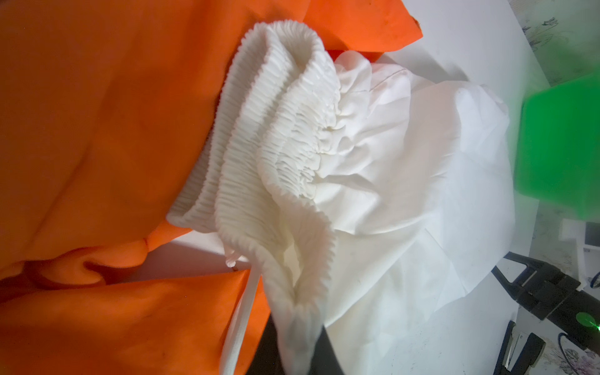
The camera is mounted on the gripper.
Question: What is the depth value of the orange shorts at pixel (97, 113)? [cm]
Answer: 7.3cm

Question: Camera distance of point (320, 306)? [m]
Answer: 0.073m

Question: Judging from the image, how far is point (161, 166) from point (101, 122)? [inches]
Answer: 0.9in

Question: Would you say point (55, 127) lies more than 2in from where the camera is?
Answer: yes

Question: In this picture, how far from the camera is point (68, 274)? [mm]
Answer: 94mm

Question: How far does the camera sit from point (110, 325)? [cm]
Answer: 10.0cm

